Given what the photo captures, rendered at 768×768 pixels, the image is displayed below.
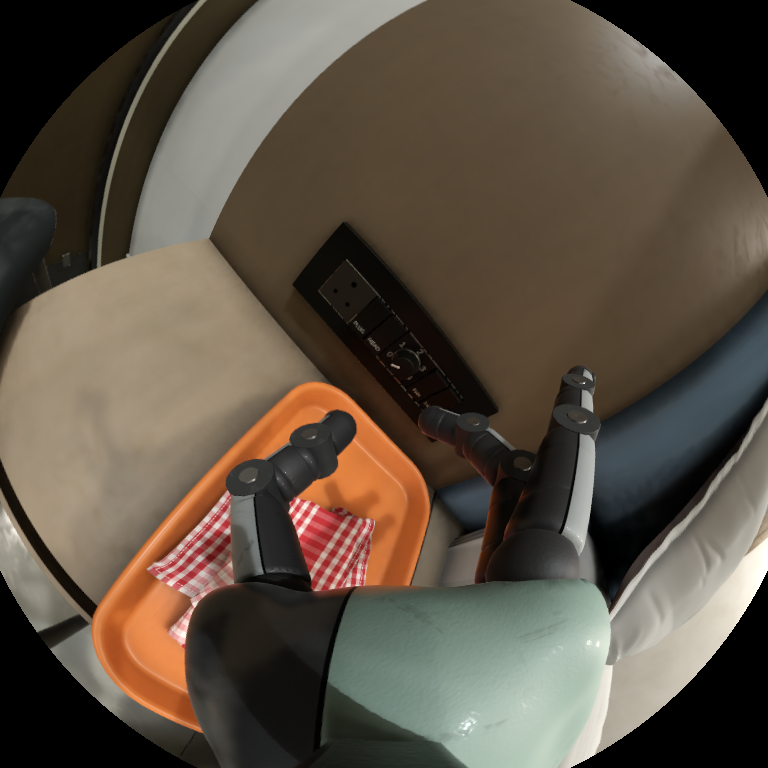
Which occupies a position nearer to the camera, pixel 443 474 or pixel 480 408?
pixel 480 408

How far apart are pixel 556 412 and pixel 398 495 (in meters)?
0.272

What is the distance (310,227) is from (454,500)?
0.381m

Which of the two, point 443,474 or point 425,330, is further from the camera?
point 443,474

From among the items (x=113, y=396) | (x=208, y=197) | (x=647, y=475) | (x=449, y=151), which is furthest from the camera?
(x=208, y=197)

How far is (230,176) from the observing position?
23.9 cm

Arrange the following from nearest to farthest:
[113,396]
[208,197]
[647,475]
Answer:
1. [113,396]
2. [647,475]
3. [208,197]

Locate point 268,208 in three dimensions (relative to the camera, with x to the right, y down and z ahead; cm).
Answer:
(-13.1, -19.9, 22.4)

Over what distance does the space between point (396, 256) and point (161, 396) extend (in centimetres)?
24.4

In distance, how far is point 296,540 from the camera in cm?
6.8

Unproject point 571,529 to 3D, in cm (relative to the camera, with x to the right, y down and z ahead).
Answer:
(3.5, 2.7, 3.4)

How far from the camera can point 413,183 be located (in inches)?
6.95

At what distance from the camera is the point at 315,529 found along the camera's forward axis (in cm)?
19.6

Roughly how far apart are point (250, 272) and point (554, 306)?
341mm

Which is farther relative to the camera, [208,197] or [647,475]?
[208,197]

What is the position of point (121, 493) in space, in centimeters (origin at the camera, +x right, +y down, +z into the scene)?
(-18.9, 7.9, 10.3)

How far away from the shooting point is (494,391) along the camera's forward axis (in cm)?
25.3

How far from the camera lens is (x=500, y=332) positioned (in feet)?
0.725

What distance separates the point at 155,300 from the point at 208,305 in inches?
2.53

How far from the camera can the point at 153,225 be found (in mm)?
323

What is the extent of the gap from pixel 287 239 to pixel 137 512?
0.959ft

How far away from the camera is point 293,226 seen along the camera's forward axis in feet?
0.751

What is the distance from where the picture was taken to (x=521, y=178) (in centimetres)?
14.4
